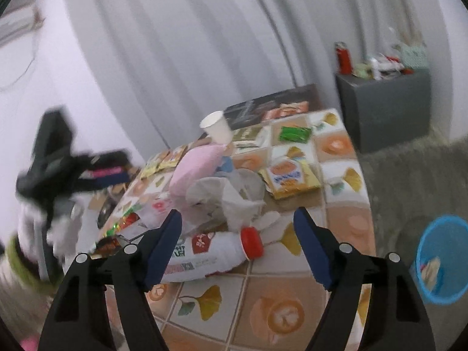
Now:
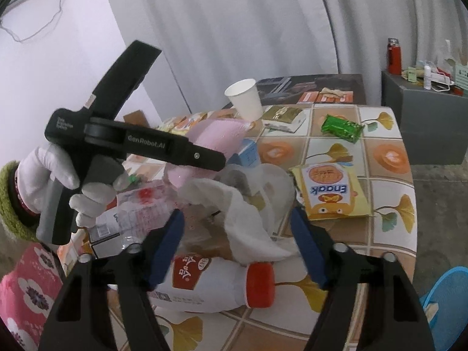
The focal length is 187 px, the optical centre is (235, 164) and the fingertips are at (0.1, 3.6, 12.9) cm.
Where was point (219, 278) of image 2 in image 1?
[223, 240]
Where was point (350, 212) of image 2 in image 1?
[304, 188]
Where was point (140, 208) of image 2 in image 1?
[158, 214]
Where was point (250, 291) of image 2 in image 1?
[245, 246]
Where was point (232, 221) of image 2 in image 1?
[226, 202]
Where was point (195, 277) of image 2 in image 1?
[207, 243]
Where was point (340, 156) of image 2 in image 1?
[295, 154]
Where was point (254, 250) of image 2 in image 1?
[243, 219]
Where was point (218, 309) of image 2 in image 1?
[229, 265]
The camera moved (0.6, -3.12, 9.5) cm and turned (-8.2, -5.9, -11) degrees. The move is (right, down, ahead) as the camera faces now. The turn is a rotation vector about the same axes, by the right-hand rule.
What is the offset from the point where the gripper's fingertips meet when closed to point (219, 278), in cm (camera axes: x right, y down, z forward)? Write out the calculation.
Same point in image 1: (223, 240)
Lens distortion: too large to triangulate
Depth by eye ≈ 12.4 cm
Right of the camera ≈ -1.3 cm
Down from the camera ≈ 8.7 cm
Offset = (right, down, depth) − fingertips = (-1.3, 8.7, 12.4) − (0.1, 3.6, 12.9) = (-1.4, 5.1, -0.5) cm
Would the fingertips close on that exact spot? no
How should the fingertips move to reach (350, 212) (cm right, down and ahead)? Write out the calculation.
Same point in image 1: (304, 188)
Lens distortion: too large to triangulate
Depth by eye ≈ 16.7 cm
Right of the camera ≈ 12.2 cm
Down from the camera ≈ 5.1 cm
Offset = (right, down, depth) − fingertips = (12.2, 5.1, 16.7) − (0.1, 3.6, 12.9) = (12.1, 1.5, 3.8) cm
Would the fingertips close on that exact spot? no
